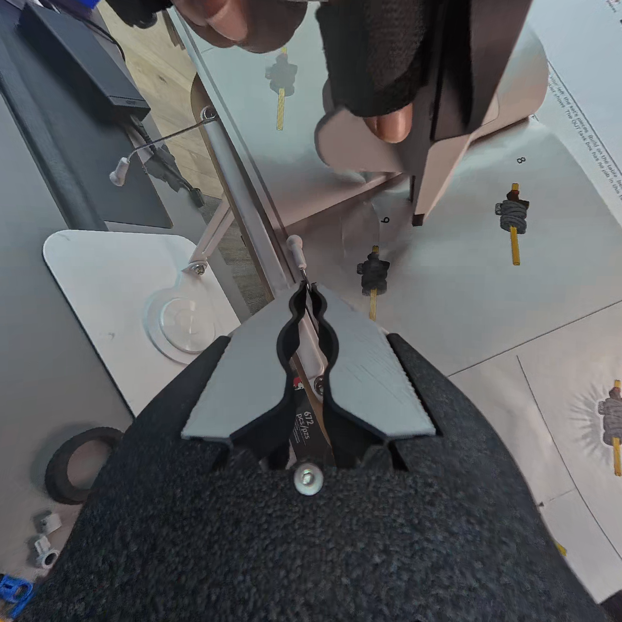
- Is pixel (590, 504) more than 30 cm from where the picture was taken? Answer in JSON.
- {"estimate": false}
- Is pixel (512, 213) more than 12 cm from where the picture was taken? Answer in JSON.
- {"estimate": true}
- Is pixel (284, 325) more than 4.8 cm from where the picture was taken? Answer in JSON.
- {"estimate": true}
